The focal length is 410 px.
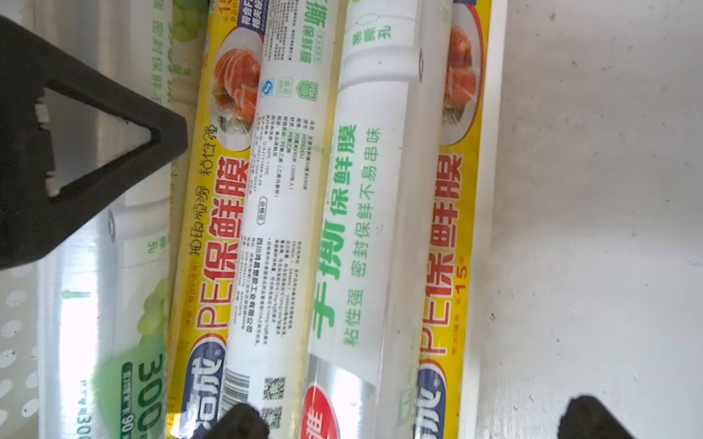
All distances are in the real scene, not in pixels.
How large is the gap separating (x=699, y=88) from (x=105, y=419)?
1.099 ft

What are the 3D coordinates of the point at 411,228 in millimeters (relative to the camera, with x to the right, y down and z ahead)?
(26, 3, 167)

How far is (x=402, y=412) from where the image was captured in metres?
0.168

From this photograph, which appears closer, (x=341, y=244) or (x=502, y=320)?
(x=341, y=244)

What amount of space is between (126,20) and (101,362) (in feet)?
0.471

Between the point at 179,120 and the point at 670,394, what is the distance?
0.272 metres

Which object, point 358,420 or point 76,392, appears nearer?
point 358,420

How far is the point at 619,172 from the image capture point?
0.666 feet

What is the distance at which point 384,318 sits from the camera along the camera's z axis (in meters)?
0.161

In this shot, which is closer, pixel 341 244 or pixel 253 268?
pixel 341 244

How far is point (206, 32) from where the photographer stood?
258mm

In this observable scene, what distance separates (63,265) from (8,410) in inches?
4.36

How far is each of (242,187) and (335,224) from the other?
0.089 meters

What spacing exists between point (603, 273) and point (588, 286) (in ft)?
0.034

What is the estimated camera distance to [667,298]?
0.634 feet

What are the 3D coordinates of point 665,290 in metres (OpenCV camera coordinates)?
(0.163, 0.034, 0.194)

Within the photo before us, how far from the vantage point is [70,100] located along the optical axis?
0.173 metres

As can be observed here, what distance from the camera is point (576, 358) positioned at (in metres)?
0.207

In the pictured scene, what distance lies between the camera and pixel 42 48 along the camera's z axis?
144 millimetres

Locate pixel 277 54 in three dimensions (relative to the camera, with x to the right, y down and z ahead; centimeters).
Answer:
(-3.9, -8.3, 22.1)

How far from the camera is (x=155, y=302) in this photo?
21.9 cm
